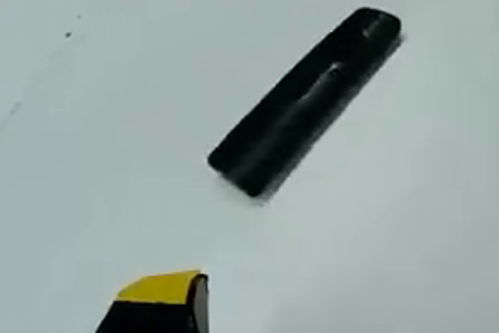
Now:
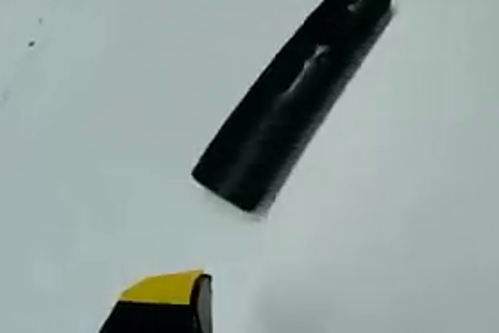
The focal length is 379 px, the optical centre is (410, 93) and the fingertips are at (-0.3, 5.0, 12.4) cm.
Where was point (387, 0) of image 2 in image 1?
[397, 29]
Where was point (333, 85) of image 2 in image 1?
[343, 96]
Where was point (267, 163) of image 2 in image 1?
[277, 157]
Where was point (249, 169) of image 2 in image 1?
[261, 161]
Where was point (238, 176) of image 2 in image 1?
[250, 165]
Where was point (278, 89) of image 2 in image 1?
[293, 96]
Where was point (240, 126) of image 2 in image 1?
[256, 124]
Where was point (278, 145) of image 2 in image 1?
[288, 143]
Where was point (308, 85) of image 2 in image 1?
[321, 94]
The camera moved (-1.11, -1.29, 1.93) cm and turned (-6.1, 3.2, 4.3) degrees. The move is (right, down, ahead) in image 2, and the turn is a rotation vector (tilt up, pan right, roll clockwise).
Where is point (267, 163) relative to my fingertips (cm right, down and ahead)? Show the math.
In image 1: (277, 157)
Lens distortion: noticeable, but triangulation still works here
With the camera's turn undone = (277, 157) rotated by (6.1, -3.2, -4.3) degrees = (258, 128)
Shift in y = 128 − 163 = -35 px
Pixels from centre = 128 − 93 = 35 px
Depth = (focal length × move down − pixels from centre × move ahead) ÷ shift = (379 × (-1.29) − 35 × 1.93) ÷ (-35) = (-488.91 − 67.55) ÷ (-35) = -556.46 ÷ (-35) = 15.9 cm
Right of the camera ≈ -6.4 cm
Down from the camera ≈ 3.1 cm
From the fingertips = (right, down, depth) − fingertips = (-6.4, 3.1, 15.9) − (-0.3, 5.0, 12.4) = (-6.1, -1.9, 3.5) cm
Between the fingers? no
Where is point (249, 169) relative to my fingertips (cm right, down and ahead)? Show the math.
In image 1: (261, 161)
Lens distortion: noticeable, but triangulation still works here
With the camera's turn undone = (261, 161) rotated by (6.1, -3.2, -4.3) degrees = (243, 133)
Shift in y = 133 − 169 = -36 px
Pixels from centre = 133 − 93 = 40 px
Depth = (focal length × move down − pixels from centre × move ahead) ÷ shift = (379 × (-1.29) − 40 × 1.93) ÷ (-36) = (-488.91 − 77.2) ÷ (-36) = -566.11 ÷ (-36) = 15.7 cm
Right of the camera ≈ -7.2 cm
Down from the camera ≈ 3.4 cm
From the fingertips = (right, down, depth) − fingertips = (-7.2, 3.4, 15.7) − (-0.3, 5.0, 12.4) = (-6.9, -1.6, 3.3) cm
Between the fingers? no
